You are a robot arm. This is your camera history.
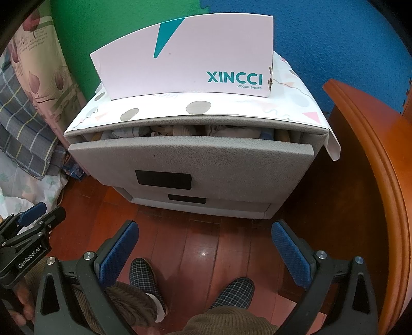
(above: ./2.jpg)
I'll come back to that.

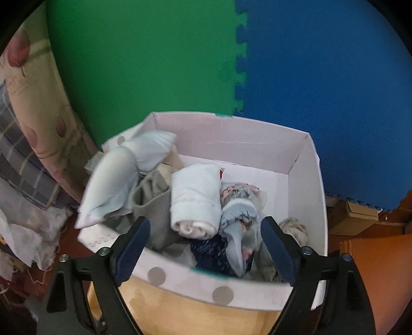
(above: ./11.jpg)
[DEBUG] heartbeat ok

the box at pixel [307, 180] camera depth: 8.0 inches
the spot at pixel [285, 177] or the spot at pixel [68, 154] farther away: the spot at pixel [68, 154]
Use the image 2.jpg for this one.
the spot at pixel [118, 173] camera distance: 11.3 inches
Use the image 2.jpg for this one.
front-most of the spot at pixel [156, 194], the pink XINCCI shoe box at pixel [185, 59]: the pink XINCCI shoe box at pixel [185, 59]
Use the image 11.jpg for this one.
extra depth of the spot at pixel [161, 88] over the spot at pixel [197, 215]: 9.2 inches
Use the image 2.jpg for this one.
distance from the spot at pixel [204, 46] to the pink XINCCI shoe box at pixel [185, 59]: 1.3 inches
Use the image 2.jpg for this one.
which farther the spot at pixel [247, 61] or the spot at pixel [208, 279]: the spot at pixel [208, 279]
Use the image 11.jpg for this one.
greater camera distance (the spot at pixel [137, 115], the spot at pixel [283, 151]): the spot at pixel [137, 115]
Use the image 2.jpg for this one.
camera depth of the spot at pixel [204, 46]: 5.6 inches
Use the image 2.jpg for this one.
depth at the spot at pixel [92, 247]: 21.6 inches
